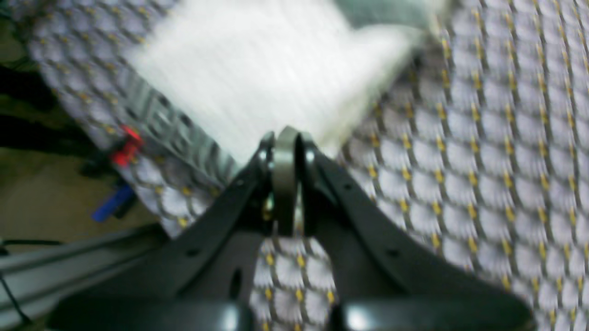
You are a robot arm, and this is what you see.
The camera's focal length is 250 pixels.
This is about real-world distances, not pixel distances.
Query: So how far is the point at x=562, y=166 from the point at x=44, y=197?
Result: 155.5 cm
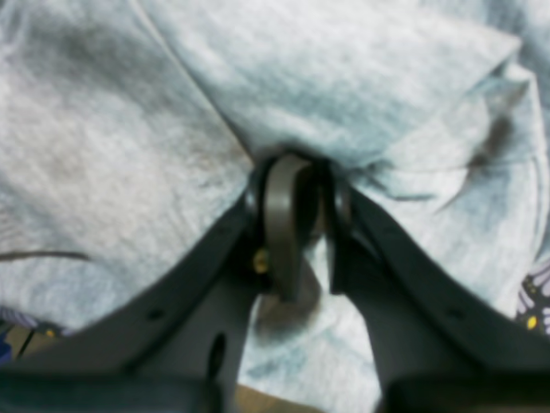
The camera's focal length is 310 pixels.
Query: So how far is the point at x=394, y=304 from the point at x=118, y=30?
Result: 10.7 cm
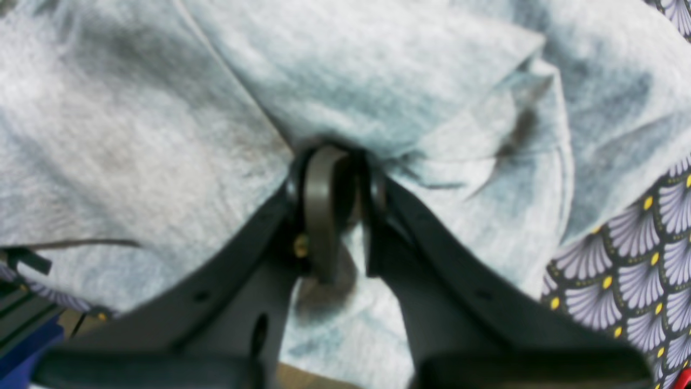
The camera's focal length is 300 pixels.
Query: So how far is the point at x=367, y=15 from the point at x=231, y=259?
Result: 8.5 cm
